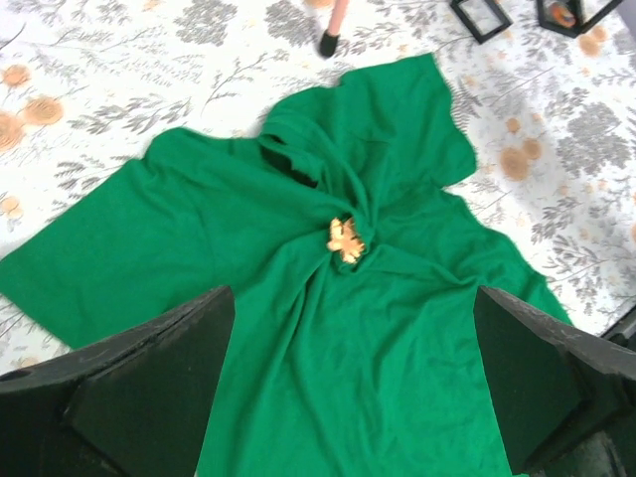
### Need to know the nearer one: the spot at pixel (x=287, y=405) or the spot at pixel (x=251, y=67).
the spot at pixel (x=287, y=405)

### From where the camera is, is the spot at pixel (x=530, y=422) the more distant one compared to the spot at pixel (x=414, y=458)? (yes/no)
no

### Can you measure the spot at pixel (x=529, y=448) to the spot at pixel (x=414, y=458)?
about 33.2 centimetres

### Depth reading at the spot at pixel (x=529, y=448)?
about 9.6 centimetres

### Which is the closer of the two, the spot at pixel (x=493, y=185) or the spot at pixel (x=359, y=357)?
the spot at pixel (x=359, y=357)

### What is the true 3D distance from the spot at pixel (x=251, y=67) to the spot at pixel (x=287, y=405)?
about 34.0 centimetres

### Measure how far the spot at pixel (x=359, y=357) and the spot at pixel (x=493, y=185) are from each other.
about 26.6 centimetres

